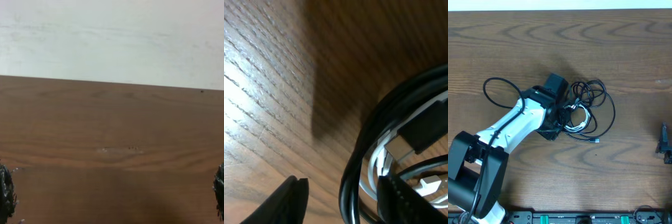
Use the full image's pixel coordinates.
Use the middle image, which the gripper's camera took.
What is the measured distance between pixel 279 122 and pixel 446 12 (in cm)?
9.0

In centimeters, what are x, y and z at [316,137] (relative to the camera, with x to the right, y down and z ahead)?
(-1.1, 1.4, 11.1)

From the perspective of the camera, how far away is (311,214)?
15.3cm

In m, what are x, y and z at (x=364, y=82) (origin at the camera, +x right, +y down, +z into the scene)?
(0.014, -0.014, 0.097)

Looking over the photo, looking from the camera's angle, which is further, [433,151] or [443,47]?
[433,151]

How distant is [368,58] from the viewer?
0.296ft

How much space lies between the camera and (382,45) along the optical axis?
0.289ft

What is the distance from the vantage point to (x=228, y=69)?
0.083 m

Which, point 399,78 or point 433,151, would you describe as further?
point 433,151

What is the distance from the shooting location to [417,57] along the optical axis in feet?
0.308

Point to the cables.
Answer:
(431,127)

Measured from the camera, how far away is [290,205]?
0.077 m

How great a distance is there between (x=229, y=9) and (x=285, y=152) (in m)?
0.074

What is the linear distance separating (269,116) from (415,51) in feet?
0.247

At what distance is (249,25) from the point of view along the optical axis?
0.248 feet

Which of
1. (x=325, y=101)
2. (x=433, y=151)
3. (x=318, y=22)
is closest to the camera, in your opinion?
(x=318, y=22)

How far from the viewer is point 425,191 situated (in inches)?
5.75
